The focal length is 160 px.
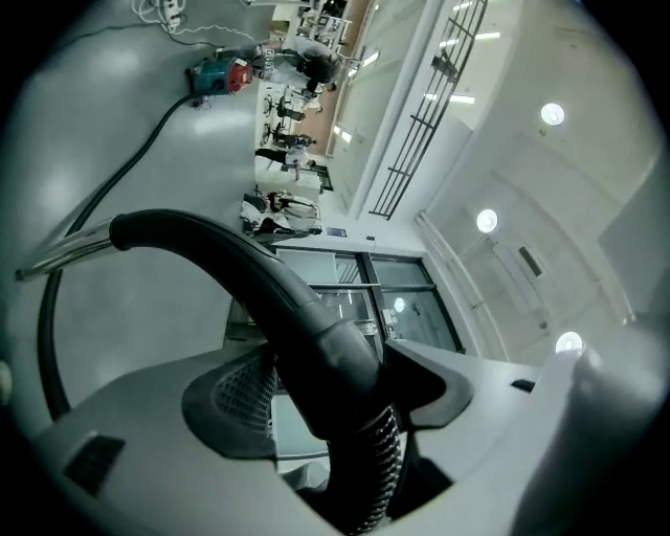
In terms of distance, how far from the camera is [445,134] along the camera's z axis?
8.995ft

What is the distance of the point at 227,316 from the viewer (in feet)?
7.263

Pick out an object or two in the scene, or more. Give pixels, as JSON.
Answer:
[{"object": "smooth curved handle", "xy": [272, 282]}, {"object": "metal wand", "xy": [58, 257]}]

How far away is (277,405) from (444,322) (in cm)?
380.5

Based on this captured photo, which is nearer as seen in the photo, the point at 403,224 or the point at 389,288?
the point at 389,288

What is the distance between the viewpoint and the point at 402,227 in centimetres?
464.6

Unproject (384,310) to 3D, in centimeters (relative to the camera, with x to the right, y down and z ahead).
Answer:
(98.3, 85.3, 290.1)

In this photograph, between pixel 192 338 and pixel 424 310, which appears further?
pixel 424 310

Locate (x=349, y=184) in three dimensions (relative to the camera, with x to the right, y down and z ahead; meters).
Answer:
(0.529, -2.738, 4.981)

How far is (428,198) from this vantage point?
4.300 m

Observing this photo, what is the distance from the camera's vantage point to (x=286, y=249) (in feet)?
11.498

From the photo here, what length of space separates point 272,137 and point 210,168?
4139mm

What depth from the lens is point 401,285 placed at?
351.2cm

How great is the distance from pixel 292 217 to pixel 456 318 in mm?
4279

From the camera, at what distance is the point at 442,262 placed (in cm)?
389.3

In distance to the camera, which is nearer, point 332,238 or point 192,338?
point 192,338

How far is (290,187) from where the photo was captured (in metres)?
3.893

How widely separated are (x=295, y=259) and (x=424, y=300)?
3243 mm
